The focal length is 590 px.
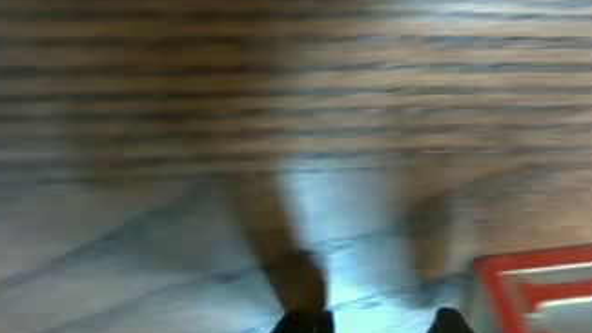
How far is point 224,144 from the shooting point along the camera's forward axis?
0.259ft

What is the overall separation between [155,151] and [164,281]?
2.4 centimetres

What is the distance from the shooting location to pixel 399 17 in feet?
0.23

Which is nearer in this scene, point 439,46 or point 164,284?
point 439,46

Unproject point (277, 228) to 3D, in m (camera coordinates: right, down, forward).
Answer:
(-0.002, 0.009, 0.089)

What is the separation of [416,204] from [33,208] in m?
0.05

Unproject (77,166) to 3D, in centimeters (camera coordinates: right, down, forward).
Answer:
(-2.8, 0.0, 8.0)

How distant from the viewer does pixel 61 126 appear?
3.00 inches

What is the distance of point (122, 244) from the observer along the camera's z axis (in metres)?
0.09

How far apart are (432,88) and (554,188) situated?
28 mm

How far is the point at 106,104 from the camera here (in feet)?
0.24

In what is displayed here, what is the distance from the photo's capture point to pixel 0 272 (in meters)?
0.09

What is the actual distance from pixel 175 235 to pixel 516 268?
0.175 feet

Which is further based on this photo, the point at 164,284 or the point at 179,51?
the point at 164,284

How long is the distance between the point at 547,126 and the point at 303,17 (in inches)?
1.50

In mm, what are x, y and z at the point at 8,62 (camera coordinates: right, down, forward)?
(-33, -12, 71)

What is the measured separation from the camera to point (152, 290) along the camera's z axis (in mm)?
95

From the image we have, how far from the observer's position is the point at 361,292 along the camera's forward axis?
0.322 ft

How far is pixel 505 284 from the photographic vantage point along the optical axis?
0.297 ft
